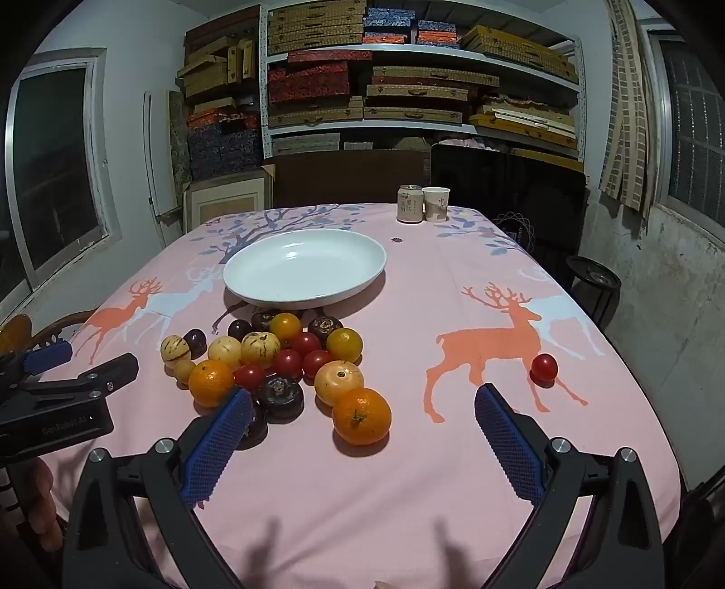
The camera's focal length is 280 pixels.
Is it the orange near 212,379 or the paper cup near 434,195 that's closer to the camera?
=> the orange
Given the white plate near 306,268 and the fruit near 361,414, return the one farther from the camera.
=> the white plate
Give me the range from the camera to the can near 408,193. Measure in cm.
=> around 62.8 centimeters
